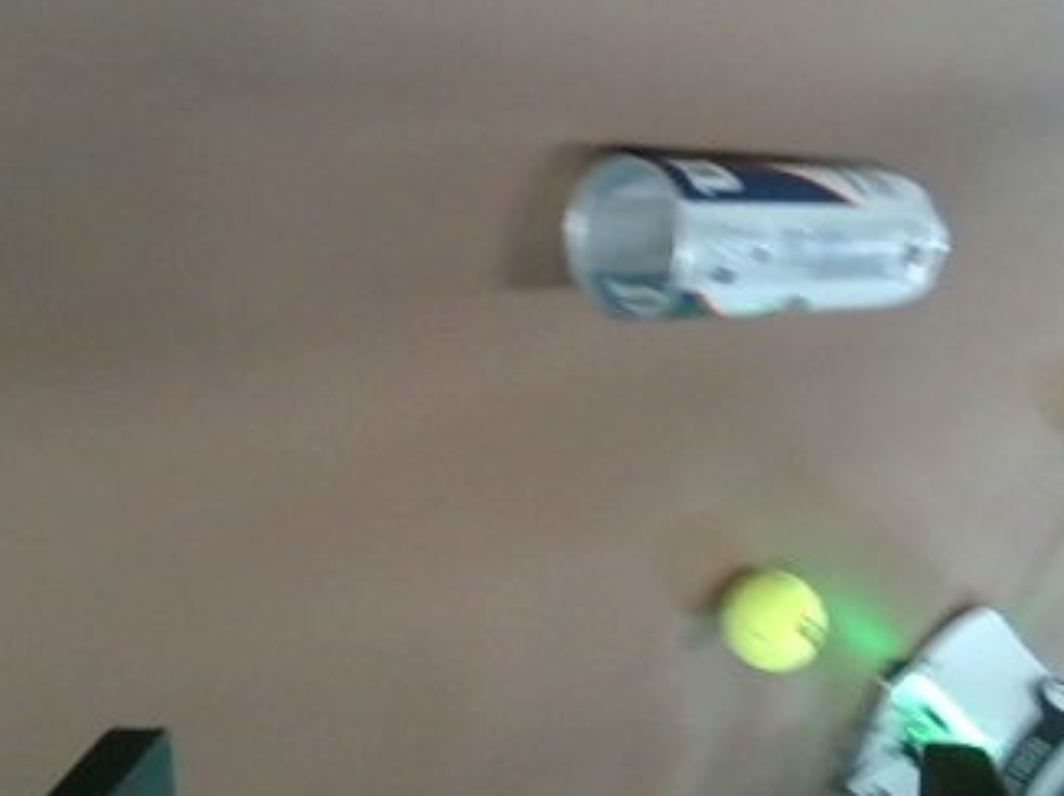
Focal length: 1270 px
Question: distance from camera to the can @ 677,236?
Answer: 55.6 cm

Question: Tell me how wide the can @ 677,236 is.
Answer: 7.6 cm

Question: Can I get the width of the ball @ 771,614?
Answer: 7.3 cm

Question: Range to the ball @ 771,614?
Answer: 84.1 cm

